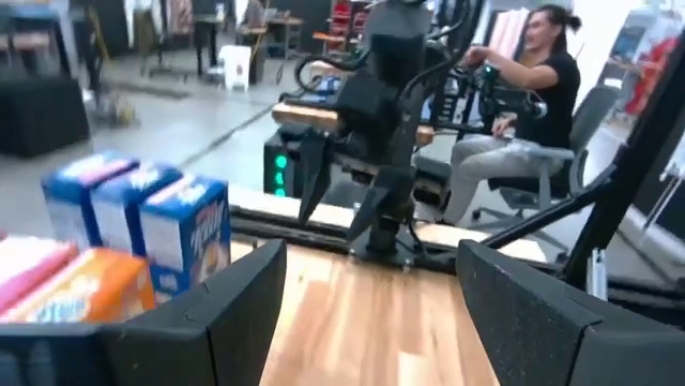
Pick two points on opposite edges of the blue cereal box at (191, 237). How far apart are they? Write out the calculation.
Real size ≈ 7.7 cm
Endpoints: (145, 241), (229, 235)
Apparent size = √((229 - 145)² + (241 - 235)²) = 84 px
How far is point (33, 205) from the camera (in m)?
2.226
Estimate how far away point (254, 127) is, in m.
4.137
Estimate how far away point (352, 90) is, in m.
0.307
